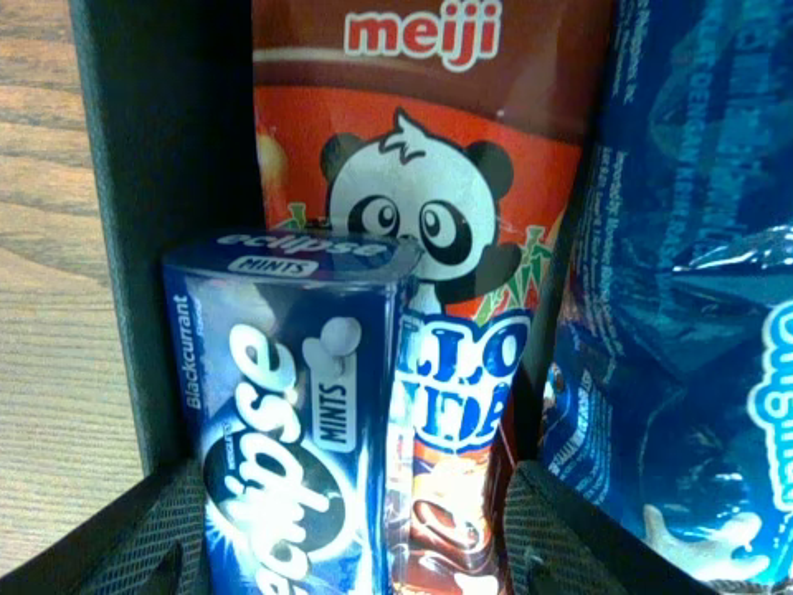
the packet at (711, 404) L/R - right
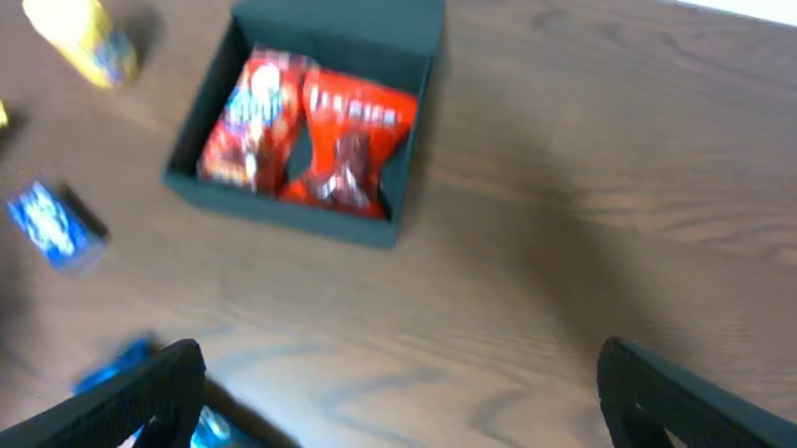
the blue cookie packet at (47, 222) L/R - left
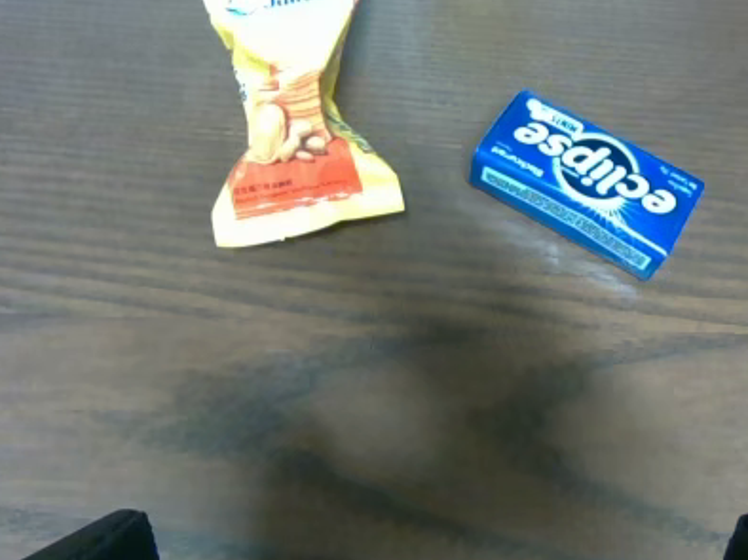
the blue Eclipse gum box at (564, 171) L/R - right
